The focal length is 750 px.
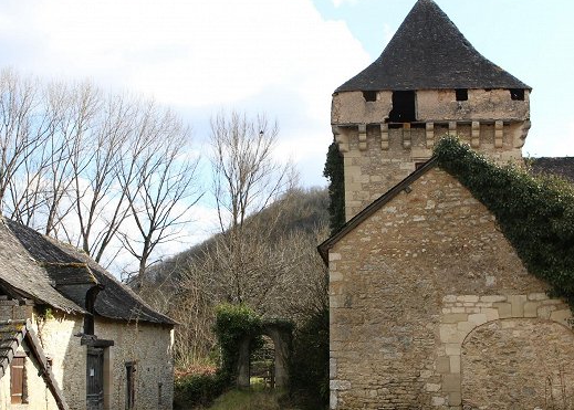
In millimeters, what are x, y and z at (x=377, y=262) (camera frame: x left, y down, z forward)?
(-1708, 1083, 14200)

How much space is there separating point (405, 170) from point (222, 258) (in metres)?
15.5

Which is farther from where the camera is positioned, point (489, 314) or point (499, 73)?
point (499, 73)

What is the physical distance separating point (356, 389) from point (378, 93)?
7939mm

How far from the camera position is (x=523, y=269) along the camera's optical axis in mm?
13634

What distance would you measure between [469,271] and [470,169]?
6.15ft

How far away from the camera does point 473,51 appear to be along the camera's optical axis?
20.1 metres

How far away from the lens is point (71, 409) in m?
16.3

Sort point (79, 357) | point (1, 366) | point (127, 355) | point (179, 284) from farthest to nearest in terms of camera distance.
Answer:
point (179, 284), point (127, 355), point (79, 357), point (1, 366)

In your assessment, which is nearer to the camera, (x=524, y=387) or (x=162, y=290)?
(x=524, y=387)

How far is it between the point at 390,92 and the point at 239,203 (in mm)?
16647

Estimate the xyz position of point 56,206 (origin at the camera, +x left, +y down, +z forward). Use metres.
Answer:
(9.50, 0.05, 31.01)

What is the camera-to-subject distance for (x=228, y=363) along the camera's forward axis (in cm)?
2142

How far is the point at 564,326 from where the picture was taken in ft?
43.7

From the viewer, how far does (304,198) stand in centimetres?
5061

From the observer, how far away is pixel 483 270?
45.3 feet

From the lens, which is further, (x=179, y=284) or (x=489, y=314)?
(x=179, y=284)

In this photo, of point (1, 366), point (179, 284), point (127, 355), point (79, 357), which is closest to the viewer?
point (1, 366)

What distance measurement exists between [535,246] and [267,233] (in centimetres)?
2263

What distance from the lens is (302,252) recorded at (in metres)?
35.8

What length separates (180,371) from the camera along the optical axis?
86.7 ft

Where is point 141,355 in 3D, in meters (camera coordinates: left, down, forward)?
(4.05, 4.17, 20.82)

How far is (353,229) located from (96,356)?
25.1 ft
